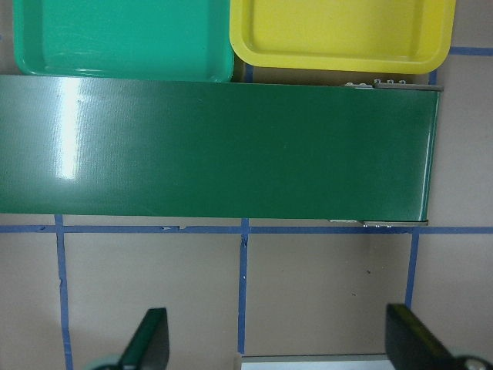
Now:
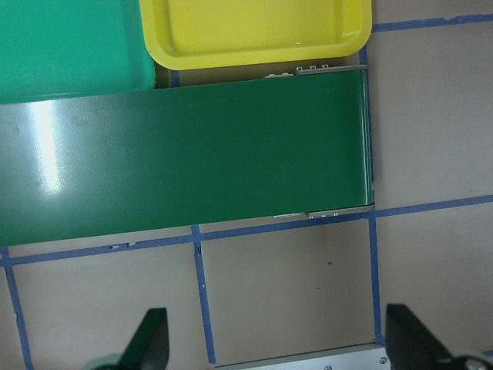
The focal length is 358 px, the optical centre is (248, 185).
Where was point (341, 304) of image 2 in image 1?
[373, 313]
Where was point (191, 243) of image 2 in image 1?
[239, 234]
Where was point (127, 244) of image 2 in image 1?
[178, 227]
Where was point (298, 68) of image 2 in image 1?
[376, 81]
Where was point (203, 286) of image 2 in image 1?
[244, 277]
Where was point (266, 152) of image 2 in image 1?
[333, 157]
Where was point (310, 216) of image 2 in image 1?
[365, 224]
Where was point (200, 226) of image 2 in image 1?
[250, 219]
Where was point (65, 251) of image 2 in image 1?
[117, 226]
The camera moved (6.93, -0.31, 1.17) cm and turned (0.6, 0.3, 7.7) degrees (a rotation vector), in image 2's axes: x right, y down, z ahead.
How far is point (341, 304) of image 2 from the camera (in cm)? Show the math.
Same point in image 1: (373, 313)
Lens distortion: small
Without the rotation = (373, 313) rotated by (-0.6, -0.3, -7.7) degrees = (388, 299)
Shift in x = 388 - 341 = 47 px
Pixels from centre = 388 - 248 = 140 px
Depth = (focal length × move right - pixels from centre × move ahead) / shift = (358 × 6.93 - 140 × 1.17) / 47 = (2480.94 - 163.8) / 47 = 2317.14 / 47 = 49.3 cm
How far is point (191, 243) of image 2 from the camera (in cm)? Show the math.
Same point in image 1: (239, 234)
Lens distortion: small
Without the rotation = (239, 234) rotated by (-0.6, -0.3, -7.7) degrees = (244, 239)
Shift in x = 244 - 191 = 53 px
Pixels from centre = 244 - 248 = -4 px
Depth = (focal length × move right - pixels from centre × move ahead) / shift = (358 × 6.93 - (-4) × 1.17) / 53 = (2480.94 - (-4.68)) / 53 = 2485.62 / 53 = 46.9 cm
